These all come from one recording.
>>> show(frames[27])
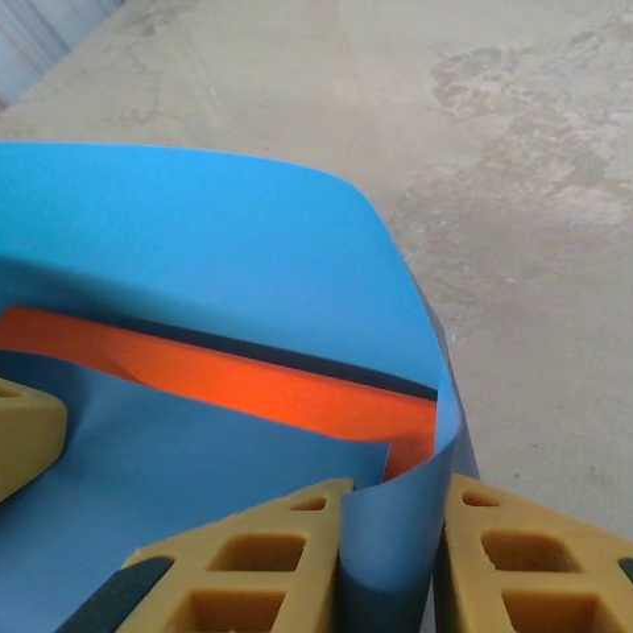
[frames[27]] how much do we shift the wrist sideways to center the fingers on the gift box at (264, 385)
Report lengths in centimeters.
3.1 cm left.
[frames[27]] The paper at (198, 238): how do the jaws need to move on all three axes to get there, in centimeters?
4.4 cm left; 3.6 cm up; 4.1 cm forward.
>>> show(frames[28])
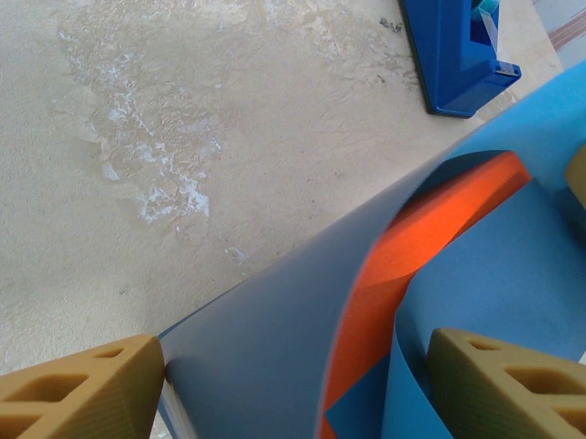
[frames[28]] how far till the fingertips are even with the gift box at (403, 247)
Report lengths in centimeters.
1.9 cm.
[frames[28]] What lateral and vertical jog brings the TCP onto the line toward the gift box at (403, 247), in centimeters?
3.2 cm right; 1.9 cm up.
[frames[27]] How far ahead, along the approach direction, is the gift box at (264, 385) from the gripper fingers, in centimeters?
3.3 cm.
